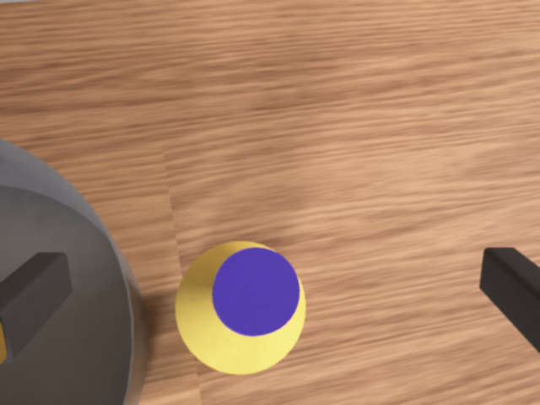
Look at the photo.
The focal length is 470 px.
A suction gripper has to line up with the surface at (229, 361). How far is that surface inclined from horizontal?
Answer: Around 66°
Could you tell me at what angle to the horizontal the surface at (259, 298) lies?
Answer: Around 0°
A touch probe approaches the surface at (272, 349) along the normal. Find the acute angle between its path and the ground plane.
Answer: Around 24°
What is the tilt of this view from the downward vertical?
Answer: Around 19°
